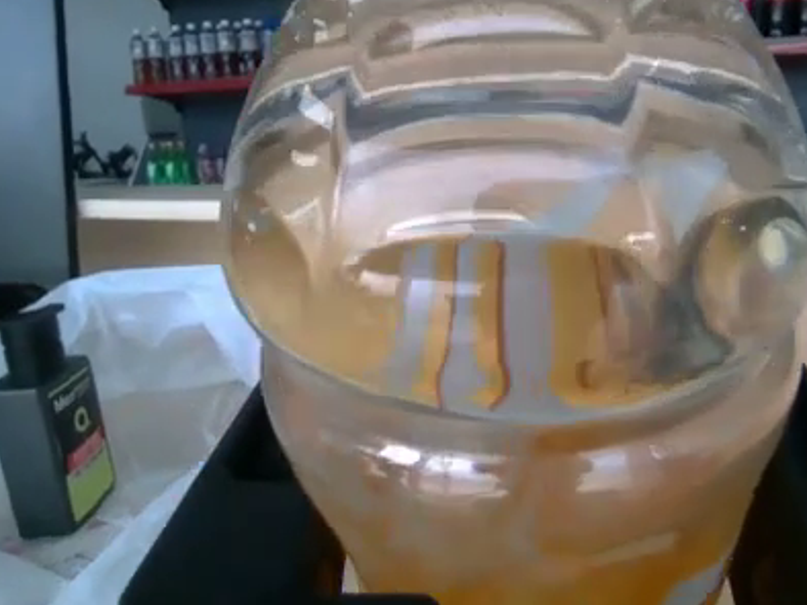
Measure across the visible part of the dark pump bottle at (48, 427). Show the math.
Actual size ≈ 14.3 cm
Opposite edges: (20, 315), (74, 530)
Size in pixels = √((74 − 20)² + (530 − 315)²) = 222 px
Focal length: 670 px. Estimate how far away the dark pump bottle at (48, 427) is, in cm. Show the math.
Distance from the camera = focal length × actual size / size in pixels = 670 × 14.3 / 222 = 43.2 cm
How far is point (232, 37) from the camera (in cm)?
195.5
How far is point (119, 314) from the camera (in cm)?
53.0
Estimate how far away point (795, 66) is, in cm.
180.8
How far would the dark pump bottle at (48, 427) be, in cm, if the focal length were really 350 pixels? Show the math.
Distance from the camera = focal length × actual size / size in pixels = 350 × 14.3 / 222 = 22.5 cm
